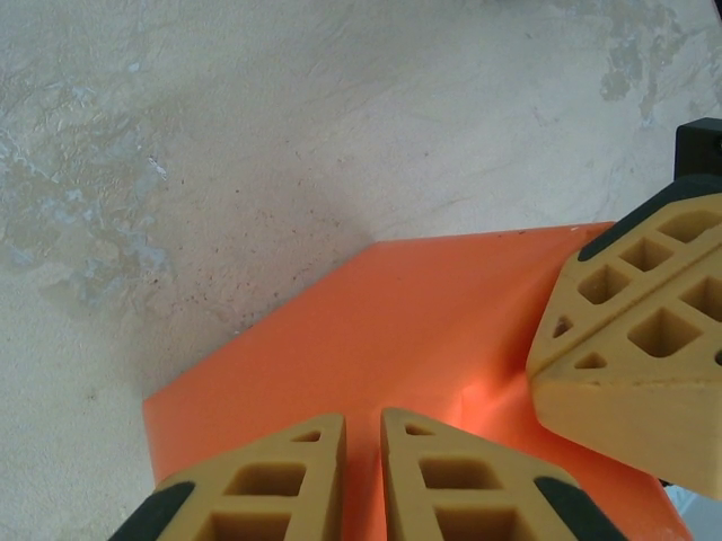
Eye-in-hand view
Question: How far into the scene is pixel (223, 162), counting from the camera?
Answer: 22.4 cm

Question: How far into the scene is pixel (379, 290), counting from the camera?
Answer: 18.6 cm

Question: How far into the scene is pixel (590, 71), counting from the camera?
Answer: 34.2 cm

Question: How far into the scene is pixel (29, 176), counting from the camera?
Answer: 18.9 cm

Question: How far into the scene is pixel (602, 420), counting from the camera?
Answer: 9.2 cm

